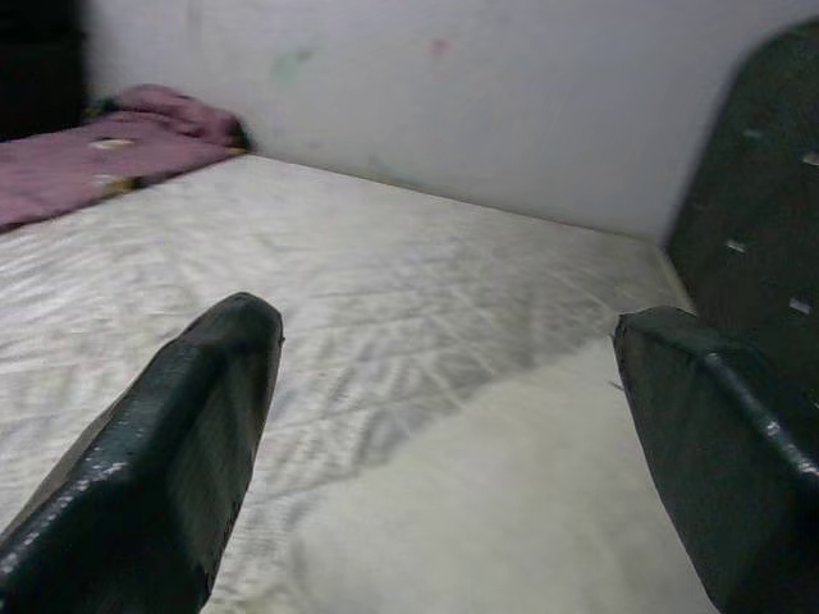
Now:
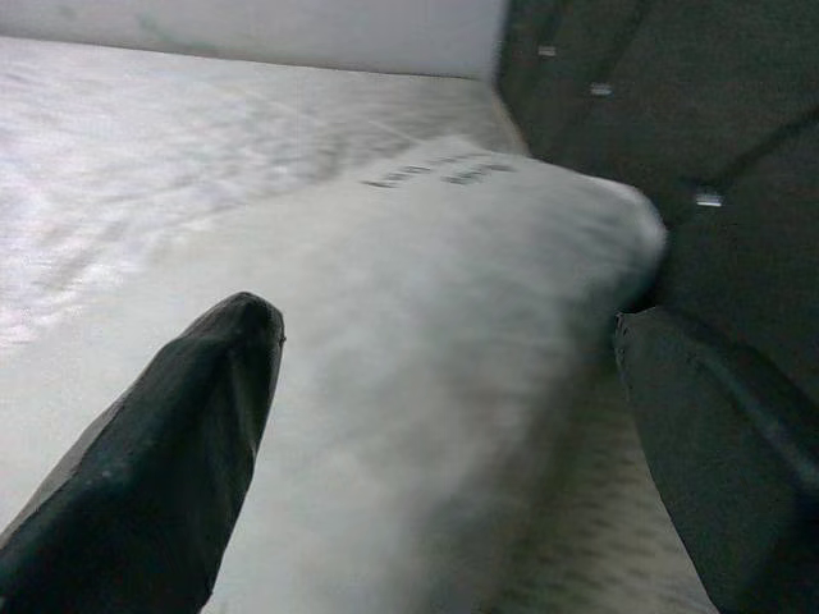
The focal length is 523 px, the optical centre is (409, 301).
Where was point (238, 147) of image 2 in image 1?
[446, 285]
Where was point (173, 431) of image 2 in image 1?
on the gripper
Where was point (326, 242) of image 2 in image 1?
[593, 440]
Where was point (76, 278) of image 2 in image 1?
[343, 392]
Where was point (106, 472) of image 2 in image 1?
on the gripper
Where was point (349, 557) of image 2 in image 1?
out of view
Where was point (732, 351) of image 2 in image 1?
on the gripper
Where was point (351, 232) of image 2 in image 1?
[610, 434]
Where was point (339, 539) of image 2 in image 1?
out of view
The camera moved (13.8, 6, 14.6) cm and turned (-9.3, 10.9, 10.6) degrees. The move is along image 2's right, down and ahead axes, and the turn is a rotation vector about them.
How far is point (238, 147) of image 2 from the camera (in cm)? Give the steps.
Match in image 1: (446, 285)
Lens distortion: small
Without the rotation = (446, 285) rotated by (9.3, -10.9, -10.6) degrees = (335, 201)
Parallax in x = 335 − 238 = 97 px
Pixels from centre = 335 − 409 = -74 px
Depth = (focal length × move right − pixels from centre × move ahead) ÷ parallax = (523 × 13.8 − (-74) × 14.6) ÷ 97 = (7217.4 − (-1080.4)) ÷ 97 = 8297.8 ÷ 97 = 85.5 cm
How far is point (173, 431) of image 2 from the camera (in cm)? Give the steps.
Match in image 1: it moves with the camera, so can't triangulate
Estimated depth ≈ 6.2 cm
